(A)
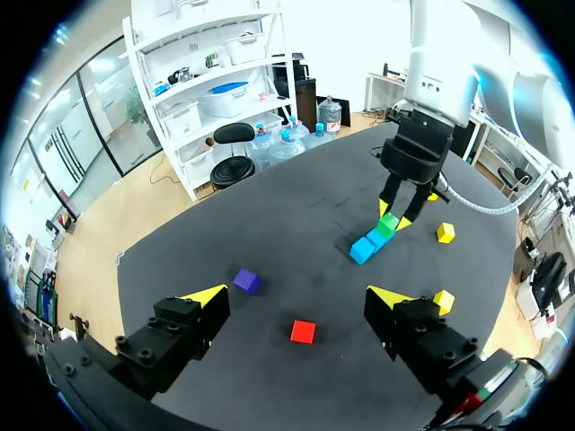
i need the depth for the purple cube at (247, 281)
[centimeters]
27.8 centimetres

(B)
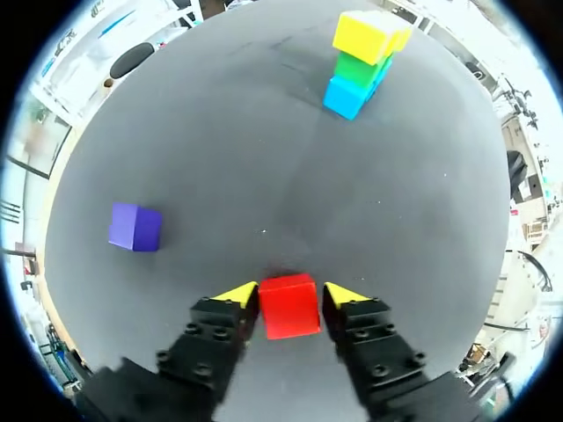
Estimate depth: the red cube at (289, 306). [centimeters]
8.8 centimetres

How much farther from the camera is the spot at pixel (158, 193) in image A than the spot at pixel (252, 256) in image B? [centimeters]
152.7 centimetres

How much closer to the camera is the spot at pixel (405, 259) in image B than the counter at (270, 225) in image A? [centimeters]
25.3 centimetres

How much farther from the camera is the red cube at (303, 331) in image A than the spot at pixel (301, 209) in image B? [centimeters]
10.0 centimetres

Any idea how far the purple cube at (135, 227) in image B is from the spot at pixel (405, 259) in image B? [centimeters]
19.8 centimetres

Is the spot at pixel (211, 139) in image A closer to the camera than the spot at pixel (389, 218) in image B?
no

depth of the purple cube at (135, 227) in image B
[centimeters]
8.8 centimetres

